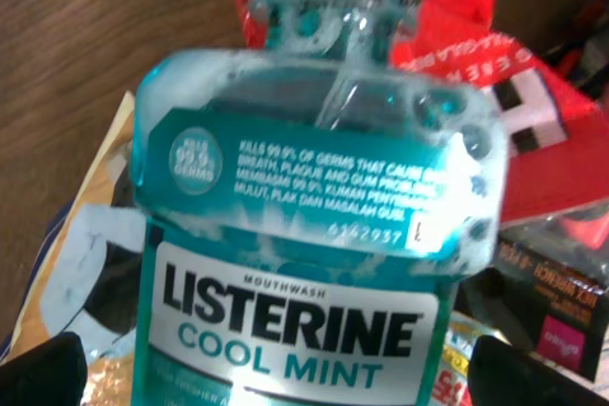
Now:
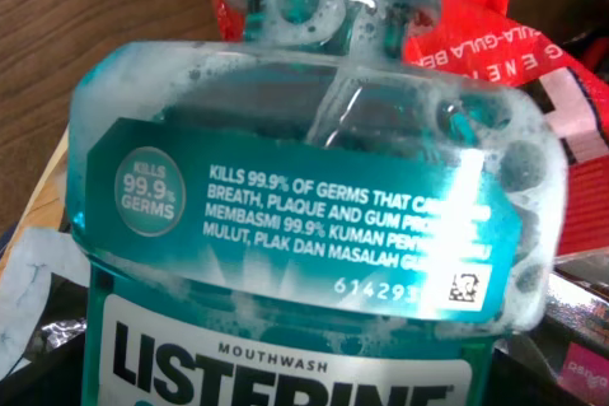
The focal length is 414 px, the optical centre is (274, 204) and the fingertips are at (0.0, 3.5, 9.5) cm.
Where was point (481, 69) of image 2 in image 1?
[462, 69]
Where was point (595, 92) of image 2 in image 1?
[556, 89]
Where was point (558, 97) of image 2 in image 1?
[526, 93]
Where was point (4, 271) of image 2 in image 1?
[65, 239]
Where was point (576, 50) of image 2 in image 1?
[552, 61]
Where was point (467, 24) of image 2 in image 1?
[450, 33]
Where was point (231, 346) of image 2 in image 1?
[254, 278]
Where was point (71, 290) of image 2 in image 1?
[123, 256]
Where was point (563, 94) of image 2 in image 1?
[530, 91]
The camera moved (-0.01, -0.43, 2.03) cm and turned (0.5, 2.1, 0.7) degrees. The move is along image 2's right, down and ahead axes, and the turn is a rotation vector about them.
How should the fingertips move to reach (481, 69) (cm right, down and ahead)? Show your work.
Match in image 1: (462, 69)
Lens distortion: small
Without the rotation = (462, 69) rotated by (-0.5, -2.1, -0.7) degrees = (442, 73)
Shift in x = 442 − 481 = -39 px
Pixels from centre = 442 − 274 = 168 px
Depth = (focal length × move right − pixels from centre × move ahead) / shift = (414 × (-0.01) − 168 × 2.03) / (-39) = (-4.14 − 341.04) / (-39) = -345.18 / (-39) = 8.9 cm
Right of the camera = (x − centre x) × depth / focal length = (481 − 274) × 8.9 / 414 = 4.5 cm
Down from the camera = (y − centre y) × depth / focal length = (69 − 204) × 8.9 / 414 = -2.9 cm
Offset = (right, down, depth) − fingertips = (4.5, -2.9, 8.9) − (0.0, 3.5, 9.5) = (4.5, -6.4, -0.6) cm
If I closed now, would that point be between the fingertips? no
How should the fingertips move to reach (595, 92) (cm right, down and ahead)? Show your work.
Match in image 1: (556, 89)
Lens distortion: small
Without the rotation = (556, 89) rotated by (-0.5, -2.1, -0.7) degrees = (532, 92)
Shift in x = 532 − 595 = -63 px
Pixels from centre = 532 − 274 = 258 px
Depth = (focal length × move right − pixels from centre × move ahead) / shift = (414 × (-0.01) − 258 × 2.03) / (-63) = (-4.14 − 523.74) / (-63) = -527.88 / (-63) = 8.4 cm
Right of the camera = (x − centre x) × depth / focal length = (595 − 274) × 8.4 / 414 = 6.5 cm
Down from the camera = (y − centre y) × depth / focal length = (92 − 204) × 8.4 / 414 = -2.3 cm
Offset = (right, down, depth) − fingertips = (6.5, -2.3, 8.4) − (0.0, 3.5, 9.5) = (6.5, -5.8, -1.1) cm
If I closed now, would that point be between the fingertips? no
